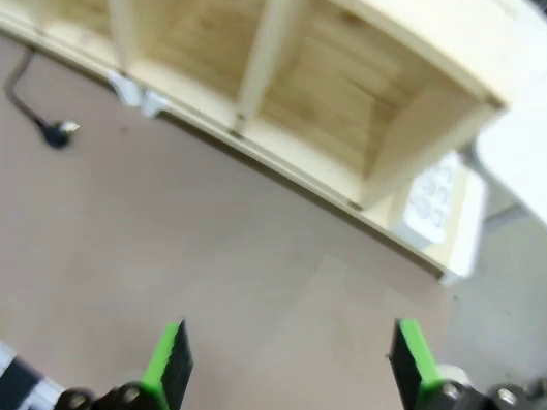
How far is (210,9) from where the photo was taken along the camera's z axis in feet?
1.759

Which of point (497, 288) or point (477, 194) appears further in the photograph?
point (497, 288)

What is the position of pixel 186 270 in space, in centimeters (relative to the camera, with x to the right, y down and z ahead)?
(-11.5, 8.5, 48.0)

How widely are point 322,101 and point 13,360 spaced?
25.43 inches

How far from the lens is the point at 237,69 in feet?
1.714

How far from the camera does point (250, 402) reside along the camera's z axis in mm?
442

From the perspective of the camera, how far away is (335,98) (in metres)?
0.552

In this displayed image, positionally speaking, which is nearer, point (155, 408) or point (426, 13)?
point (155, 408)

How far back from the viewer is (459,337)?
61.00 inches

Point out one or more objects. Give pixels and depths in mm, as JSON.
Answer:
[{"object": "plug", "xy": [57, 130], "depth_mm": 470}]

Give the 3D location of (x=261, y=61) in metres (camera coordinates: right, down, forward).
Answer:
(-0.013, -0.147, 0.363)

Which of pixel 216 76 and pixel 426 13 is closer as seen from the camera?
pixel 426 13

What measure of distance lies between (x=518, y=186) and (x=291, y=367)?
0.664m

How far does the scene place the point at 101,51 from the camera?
480mm

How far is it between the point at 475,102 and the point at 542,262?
2227mm

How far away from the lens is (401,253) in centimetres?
57.3

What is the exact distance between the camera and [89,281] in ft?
1.442

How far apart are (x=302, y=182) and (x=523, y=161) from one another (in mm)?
635
